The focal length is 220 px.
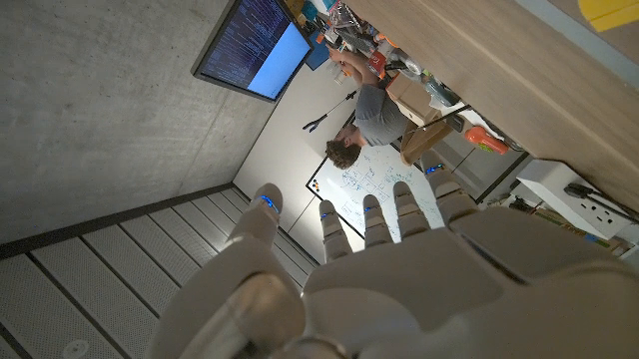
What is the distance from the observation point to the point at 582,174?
264 millimetres

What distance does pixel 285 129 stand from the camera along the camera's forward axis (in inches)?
93.67

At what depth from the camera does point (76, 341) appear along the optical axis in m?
1.001

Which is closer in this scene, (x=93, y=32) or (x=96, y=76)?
(x=93, y=32)

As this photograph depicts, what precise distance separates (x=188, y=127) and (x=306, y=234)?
60.06 inches

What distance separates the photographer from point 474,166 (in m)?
1.914

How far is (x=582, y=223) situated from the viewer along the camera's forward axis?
0.335 meters

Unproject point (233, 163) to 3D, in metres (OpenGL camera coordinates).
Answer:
(-0.933, 0.270, -2.361)

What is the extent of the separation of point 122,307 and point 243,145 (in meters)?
1.480

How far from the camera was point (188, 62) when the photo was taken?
120.2 cm

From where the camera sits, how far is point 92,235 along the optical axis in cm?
134.3

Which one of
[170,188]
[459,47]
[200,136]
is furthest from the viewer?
[170,188]

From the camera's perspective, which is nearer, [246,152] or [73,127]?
[73,127]

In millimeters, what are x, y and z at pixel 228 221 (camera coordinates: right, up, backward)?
(-927, -289, -2219)

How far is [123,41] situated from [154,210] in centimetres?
121.4

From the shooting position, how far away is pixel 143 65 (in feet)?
3.426

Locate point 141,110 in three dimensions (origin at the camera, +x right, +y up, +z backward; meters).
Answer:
(-0.964, 0.397, -1.189)

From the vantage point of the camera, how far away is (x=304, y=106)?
228.5cm

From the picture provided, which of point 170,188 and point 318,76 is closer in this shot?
point 170,188

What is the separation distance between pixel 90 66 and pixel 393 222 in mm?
2102

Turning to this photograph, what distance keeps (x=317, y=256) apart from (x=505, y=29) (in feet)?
8.212

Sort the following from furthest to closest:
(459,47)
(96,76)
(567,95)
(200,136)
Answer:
(200,136), (96,76), (459,47), (567,95)

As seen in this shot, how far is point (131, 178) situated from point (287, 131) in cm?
137.7
